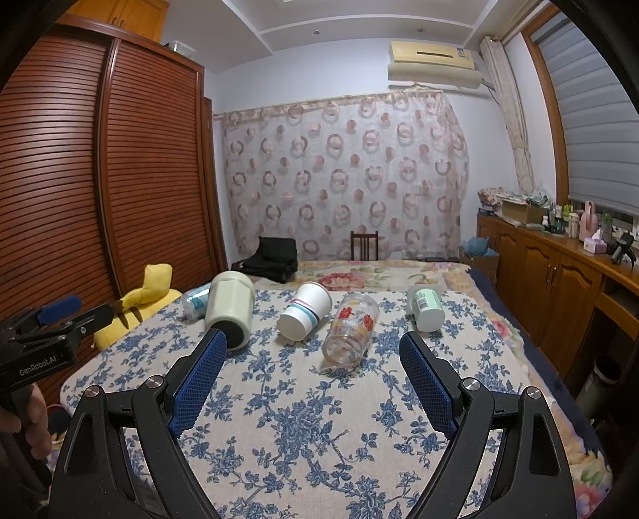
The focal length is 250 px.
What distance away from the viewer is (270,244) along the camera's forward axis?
1496 mm

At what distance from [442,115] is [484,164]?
0.585 meters

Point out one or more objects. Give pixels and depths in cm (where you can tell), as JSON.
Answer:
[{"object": "small green-labelled cup", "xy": [426, 306], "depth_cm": 34.2}, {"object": "striped white paper cup", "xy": [306, 310], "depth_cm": 36.6}, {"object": "flowered glass", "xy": [352, 328]}, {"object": "big cream tumbler", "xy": [231, 306], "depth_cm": 35.0}]

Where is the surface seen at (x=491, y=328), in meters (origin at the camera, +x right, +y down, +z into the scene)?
(0.298, 0.106, 0.320)

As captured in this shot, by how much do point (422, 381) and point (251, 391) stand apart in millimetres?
247

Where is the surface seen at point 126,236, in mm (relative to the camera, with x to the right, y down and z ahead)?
(-772, -116, 799)

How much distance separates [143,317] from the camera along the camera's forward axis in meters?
0.658

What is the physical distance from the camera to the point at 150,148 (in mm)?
873

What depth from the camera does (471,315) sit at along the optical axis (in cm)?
37.2

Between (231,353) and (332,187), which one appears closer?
(231,353)

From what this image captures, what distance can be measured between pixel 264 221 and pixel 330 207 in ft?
2.154

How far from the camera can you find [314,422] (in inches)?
8.64

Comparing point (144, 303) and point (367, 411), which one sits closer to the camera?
point (367, 411)

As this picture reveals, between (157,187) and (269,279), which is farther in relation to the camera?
(269,279)

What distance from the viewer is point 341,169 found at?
2.050 meters

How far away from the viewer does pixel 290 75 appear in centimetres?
185.3

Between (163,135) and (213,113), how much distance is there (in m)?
1.511

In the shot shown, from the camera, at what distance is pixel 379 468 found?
157 mm
